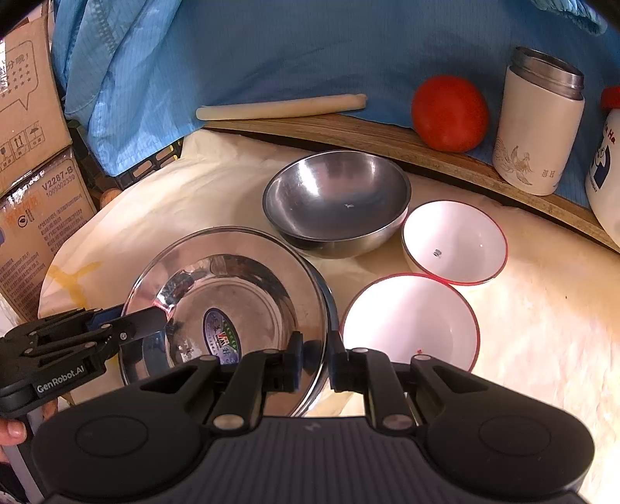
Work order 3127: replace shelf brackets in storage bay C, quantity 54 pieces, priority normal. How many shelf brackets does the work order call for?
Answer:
The work order calls for 54 pieces.
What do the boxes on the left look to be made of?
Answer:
Brown cardboard
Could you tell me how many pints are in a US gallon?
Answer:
There are 8 pints in a US gallon.
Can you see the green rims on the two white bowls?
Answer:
The two white bowls have red rims, not green ones.
How far would I have to move to get from the surface at <469, 311> to the shiny round steel plate at <229, 306> in a straight line?
Answer:
0.155m
Any idea how far the surface at <438, 77> is from the surface at <104, 114>?
Answer:
0.375m
The deep steel mixing bowl at <337, 202> or the cream-cloth-covered table at <543, 330>: which one is farther away from the camera?
Answer:
the deep steel mixing bowl
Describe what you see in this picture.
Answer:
Metal dishes and two white bowls sit on a cream-coloured covering, with a rolling-pin-like stick, a round red object and a lidded flask along a wooden strip behind them, blue fabric at the back, cardboard boxes to the left and black grippers in front.
